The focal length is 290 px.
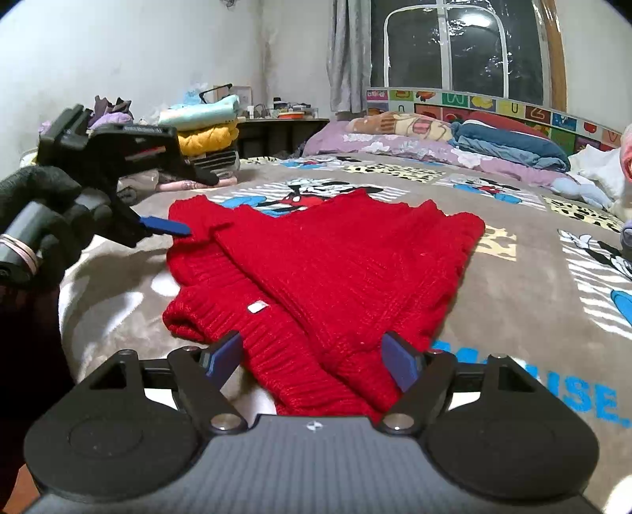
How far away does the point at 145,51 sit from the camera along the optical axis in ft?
4.234

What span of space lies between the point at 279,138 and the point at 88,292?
7.600 feet

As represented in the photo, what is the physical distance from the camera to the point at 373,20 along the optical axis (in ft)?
4.730

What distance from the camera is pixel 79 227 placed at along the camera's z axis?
0.174m

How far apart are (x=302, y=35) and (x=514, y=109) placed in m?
1.616

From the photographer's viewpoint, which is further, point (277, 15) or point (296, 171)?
point (277, 15)

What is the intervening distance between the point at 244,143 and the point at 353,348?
240.4 centimetres

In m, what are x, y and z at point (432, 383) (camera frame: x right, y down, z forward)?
(0.032, 0.031, 0.071)

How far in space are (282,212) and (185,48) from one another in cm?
199.9

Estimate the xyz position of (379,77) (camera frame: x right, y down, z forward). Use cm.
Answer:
(44.2, -125.7, 162.0)

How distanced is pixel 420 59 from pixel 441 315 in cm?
192.6

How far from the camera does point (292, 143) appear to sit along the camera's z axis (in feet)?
7.368

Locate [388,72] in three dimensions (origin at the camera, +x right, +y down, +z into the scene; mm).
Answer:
(497, -1271, 1576)

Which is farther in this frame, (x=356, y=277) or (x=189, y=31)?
(x=189, y=31)

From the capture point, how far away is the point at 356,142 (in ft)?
4.676

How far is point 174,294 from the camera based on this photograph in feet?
0.762

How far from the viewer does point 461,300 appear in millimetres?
218

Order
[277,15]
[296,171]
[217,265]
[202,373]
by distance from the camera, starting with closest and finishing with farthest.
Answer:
[202,373] < [217,265] < [296,171] < [277,15]

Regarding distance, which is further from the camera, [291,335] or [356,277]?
[356,277]

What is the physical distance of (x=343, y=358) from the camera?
0.454 feet

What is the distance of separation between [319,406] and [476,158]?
1.296 metres

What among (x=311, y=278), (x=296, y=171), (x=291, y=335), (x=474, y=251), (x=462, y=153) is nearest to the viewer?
(x=291, y=335)

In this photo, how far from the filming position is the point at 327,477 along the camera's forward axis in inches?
1.64
